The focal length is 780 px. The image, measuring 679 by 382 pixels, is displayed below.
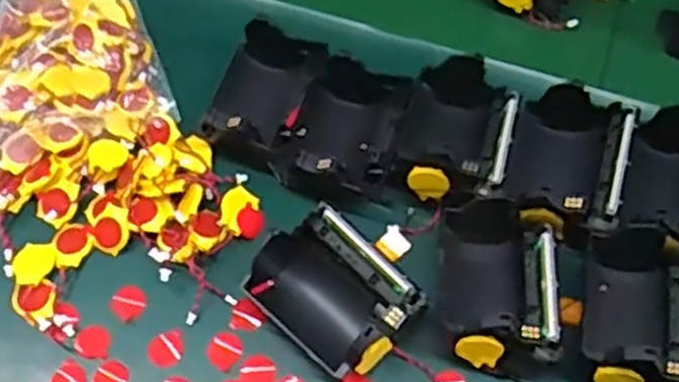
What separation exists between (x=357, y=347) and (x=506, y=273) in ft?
0.269

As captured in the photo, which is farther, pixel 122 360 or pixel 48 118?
pixel 48 118

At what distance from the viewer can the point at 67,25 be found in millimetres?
421

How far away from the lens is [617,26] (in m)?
0.468

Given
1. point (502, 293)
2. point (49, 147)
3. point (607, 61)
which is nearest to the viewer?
point (502, 293)

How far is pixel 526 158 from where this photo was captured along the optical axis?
38.9 cm

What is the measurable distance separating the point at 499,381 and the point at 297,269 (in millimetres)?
108

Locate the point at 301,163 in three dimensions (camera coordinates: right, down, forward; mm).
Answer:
(-18, -13, 369)

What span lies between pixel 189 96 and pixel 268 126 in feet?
0.160

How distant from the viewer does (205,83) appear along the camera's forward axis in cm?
42.4

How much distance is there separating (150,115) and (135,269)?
0.278ft

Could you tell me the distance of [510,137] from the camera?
391 mm

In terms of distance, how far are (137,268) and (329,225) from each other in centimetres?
9.8

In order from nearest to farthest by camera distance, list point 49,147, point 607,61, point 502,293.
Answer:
point 502,293 → point 49,147 → point 607,61

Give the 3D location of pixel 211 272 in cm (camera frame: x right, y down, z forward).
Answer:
(-6.2, 4.0, 37.8)

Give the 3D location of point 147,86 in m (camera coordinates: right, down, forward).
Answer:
(-0.104, -0.056, 0.423)

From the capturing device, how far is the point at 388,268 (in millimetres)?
357

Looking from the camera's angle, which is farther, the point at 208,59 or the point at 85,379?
the point at 208,59

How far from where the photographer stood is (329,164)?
1.209 feet

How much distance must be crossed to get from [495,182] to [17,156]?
241mm

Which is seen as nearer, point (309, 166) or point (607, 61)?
point (309, 166)

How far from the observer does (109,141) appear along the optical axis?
1.330ft

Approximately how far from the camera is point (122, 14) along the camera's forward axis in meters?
0.448
